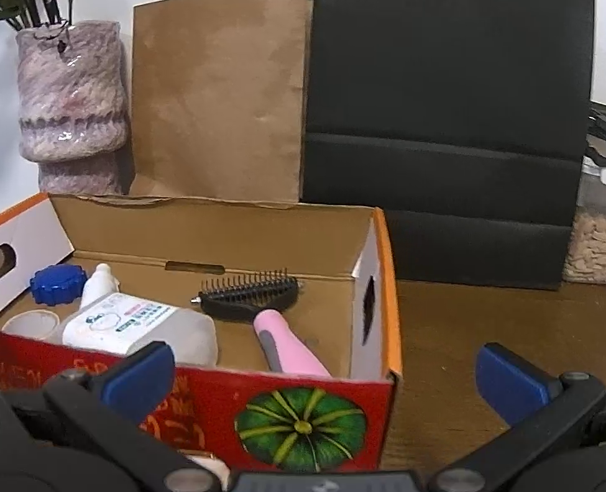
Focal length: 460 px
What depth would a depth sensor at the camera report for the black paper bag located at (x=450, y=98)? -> 0.360 m
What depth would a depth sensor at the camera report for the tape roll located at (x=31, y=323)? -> 0.288 m
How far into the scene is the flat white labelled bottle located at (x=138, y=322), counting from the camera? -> 0.256 m
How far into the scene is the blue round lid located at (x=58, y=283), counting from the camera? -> 0.349 m
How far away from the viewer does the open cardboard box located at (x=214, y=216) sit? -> 0.402 m
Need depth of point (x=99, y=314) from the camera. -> 0.263 m
